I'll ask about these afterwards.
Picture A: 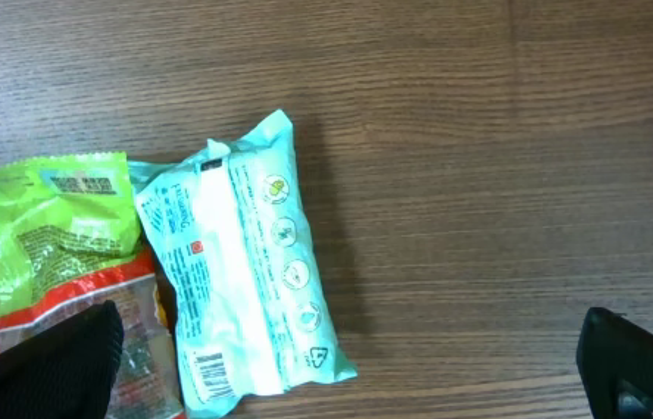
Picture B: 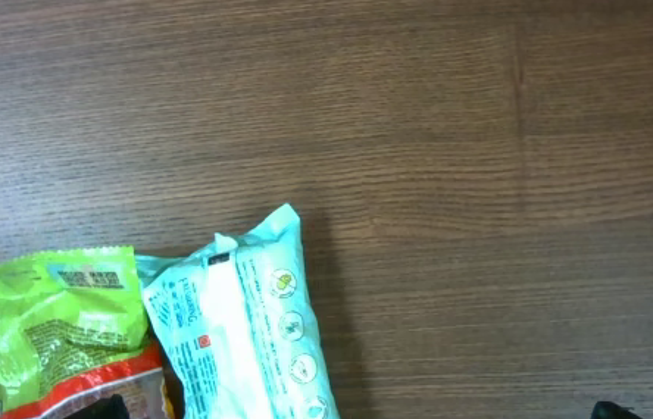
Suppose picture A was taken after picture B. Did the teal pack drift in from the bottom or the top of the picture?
the bottom
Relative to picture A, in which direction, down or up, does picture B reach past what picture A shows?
up
